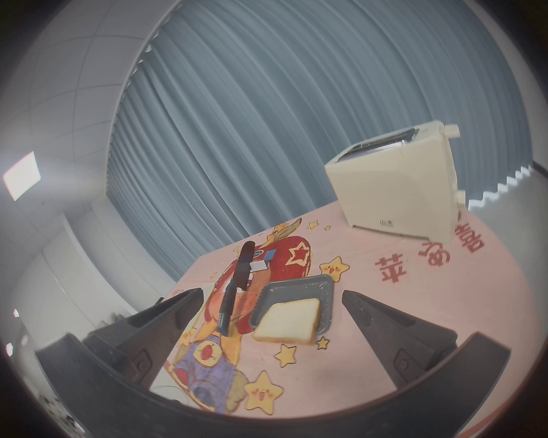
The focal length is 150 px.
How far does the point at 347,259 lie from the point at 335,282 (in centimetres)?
5.4

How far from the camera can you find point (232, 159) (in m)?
1.049

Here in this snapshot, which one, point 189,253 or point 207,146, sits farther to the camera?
point 189,253

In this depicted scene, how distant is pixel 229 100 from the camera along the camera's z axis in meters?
0.814

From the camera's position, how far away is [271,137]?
2.897ft

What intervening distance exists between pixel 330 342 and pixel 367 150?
12.16 inches

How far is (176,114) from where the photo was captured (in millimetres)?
926

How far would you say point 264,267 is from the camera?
390 millimetres

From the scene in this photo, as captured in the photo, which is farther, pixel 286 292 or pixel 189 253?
pixel 189 253

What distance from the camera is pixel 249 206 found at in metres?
1.229

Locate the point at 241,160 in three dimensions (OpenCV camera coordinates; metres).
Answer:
(-0.248, -0.433, 1.048)

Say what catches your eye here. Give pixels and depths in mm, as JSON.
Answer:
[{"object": "bread", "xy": [288, 321], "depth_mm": 197}]

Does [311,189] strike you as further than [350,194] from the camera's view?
Yes

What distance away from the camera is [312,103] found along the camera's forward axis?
0.712 meters

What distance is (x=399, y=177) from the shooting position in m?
0.165

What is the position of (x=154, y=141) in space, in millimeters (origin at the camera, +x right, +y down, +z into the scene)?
(-1221, -792, 1141)

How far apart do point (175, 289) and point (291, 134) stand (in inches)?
44.79

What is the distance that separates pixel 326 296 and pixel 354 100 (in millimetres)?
968
